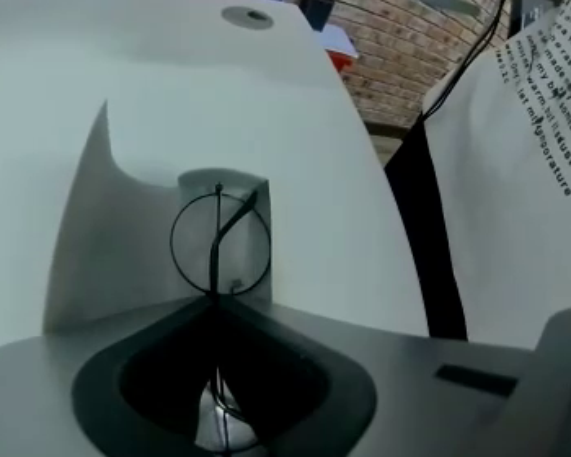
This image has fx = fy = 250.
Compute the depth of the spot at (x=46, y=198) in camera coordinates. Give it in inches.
About 4.0 in.

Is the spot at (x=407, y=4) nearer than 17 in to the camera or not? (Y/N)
N

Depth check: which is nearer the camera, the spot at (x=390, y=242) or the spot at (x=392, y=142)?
The spot at (x=390, y=242) is in front.

